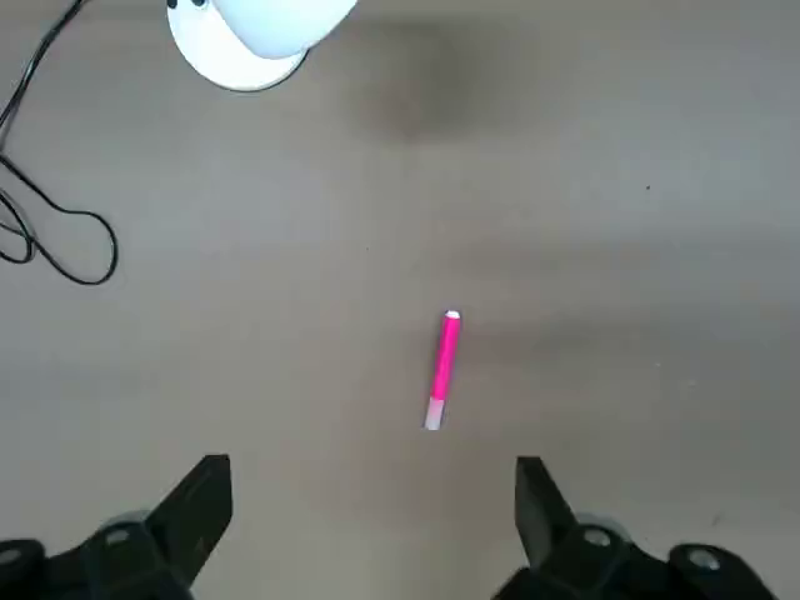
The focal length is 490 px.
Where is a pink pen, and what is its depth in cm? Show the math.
Position in the image: (441, 370)
Edge pixels: (432, 430), (453, 310)
Size in pixels = √((453 - 432)² + (430 - 310)²) = 122 px
Physical size ≈ 13.6 cm
Distance = focal length × physical size / size in pixels = 490 × 13.6 / 122 = 54.6 cm
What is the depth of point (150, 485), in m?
0.549
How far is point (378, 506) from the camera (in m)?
0.556
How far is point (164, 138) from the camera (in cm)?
49.0
